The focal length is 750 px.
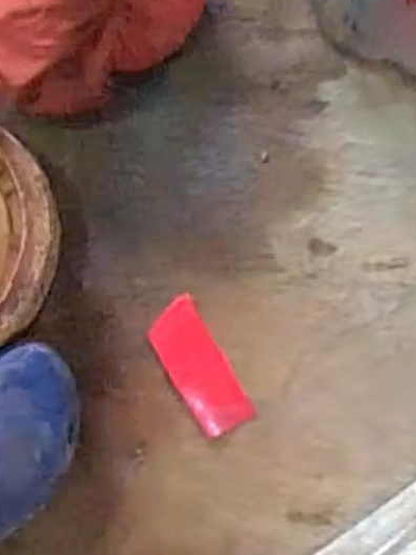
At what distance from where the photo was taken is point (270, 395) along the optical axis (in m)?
0.622

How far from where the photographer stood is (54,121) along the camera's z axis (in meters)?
0.619

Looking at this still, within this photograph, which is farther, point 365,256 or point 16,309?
point 365,256

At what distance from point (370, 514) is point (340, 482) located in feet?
0.100

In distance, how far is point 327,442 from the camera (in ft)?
2.031

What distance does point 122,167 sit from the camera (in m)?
0.644

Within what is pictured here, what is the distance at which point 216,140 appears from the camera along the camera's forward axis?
660mm

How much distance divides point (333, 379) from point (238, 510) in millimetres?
125

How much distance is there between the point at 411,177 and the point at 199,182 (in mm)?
183

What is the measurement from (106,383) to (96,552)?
122 millimetres

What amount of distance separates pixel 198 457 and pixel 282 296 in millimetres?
145

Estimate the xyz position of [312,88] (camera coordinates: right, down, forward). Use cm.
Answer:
(9.4, -17.1, 67.0)

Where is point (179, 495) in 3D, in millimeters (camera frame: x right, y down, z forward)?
(-23, 165, 604)

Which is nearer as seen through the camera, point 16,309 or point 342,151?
point 16,309

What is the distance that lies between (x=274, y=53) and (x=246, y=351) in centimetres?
26.8

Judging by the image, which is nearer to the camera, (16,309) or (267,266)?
(16,309)

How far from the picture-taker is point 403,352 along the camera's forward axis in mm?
638

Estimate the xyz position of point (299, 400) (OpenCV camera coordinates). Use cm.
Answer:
(7.2, 9.6, 62.4)

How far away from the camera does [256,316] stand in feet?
2.084

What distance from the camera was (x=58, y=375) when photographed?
0.574 meters

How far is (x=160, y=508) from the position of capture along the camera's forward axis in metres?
0.600
